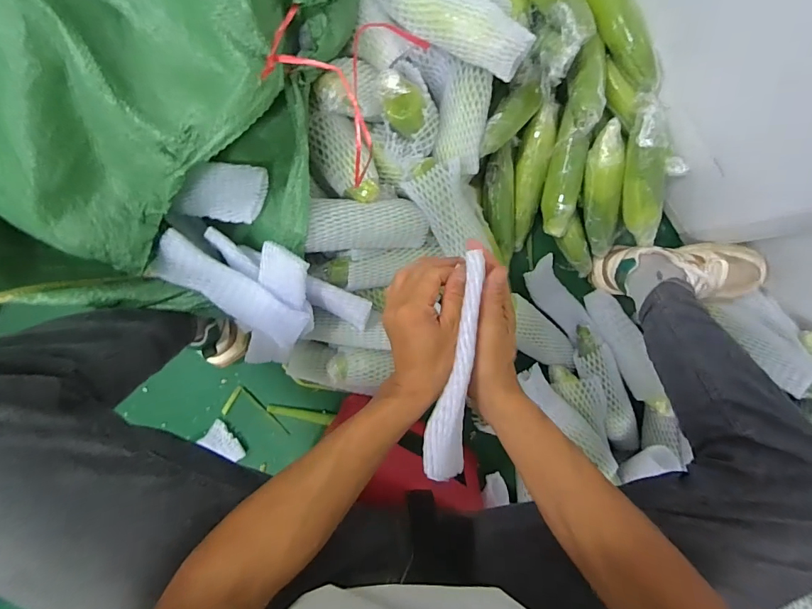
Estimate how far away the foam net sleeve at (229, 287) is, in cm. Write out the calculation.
Endpoints: (157, 248), (298, 338)
Actual size ≈ 23.2 cm
Apparent size = sqrt((298 - 157)^2 + (338 - 248)^2) = 167 px
Focal length ≈ 420 px
Distance from the camera = focal length * actual size / apparent size = 420 * 23.2 / 167 = 58.3 cm
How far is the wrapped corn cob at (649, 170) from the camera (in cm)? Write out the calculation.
Endpoints: (654, 95), (636, 244)
Actual size ≈ 24.1 cm
Apparent size = sqrt((654 - 636)^2 + (244 - 95)^2) = 150 px
Distance from the camera = focal length * actual size / apparent size = 420 * 24.1 / 150 = 67.5 cm
